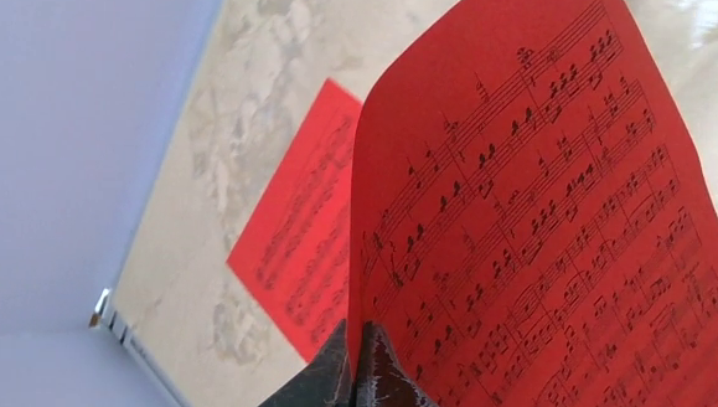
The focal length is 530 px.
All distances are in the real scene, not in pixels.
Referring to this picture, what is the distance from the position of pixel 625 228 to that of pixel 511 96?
85 mm

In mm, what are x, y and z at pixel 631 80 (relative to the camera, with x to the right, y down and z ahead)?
(107, -48, 205)

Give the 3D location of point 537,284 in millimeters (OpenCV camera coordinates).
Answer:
(65, 29, 187)

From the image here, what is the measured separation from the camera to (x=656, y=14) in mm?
324

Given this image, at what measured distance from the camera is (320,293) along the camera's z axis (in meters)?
0.46

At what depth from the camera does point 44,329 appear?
657 mm

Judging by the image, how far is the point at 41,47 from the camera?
0.52 meters

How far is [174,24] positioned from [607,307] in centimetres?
53.5

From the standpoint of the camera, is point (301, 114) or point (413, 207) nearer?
point (413, 207)

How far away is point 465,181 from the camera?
0.537 feet

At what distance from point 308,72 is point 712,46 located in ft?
1.04

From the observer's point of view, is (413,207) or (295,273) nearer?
(413,207)

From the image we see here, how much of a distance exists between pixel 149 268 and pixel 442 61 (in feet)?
1.78

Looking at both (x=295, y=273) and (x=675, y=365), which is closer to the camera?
(x=675, y=365)

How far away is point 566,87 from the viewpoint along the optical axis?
0.608ft

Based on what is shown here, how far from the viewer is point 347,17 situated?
1.548 ft

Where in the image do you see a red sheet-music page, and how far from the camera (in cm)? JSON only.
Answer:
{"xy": [552, 253], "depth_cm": 19.0}

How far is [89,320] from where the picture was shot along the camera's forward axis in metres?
0.70
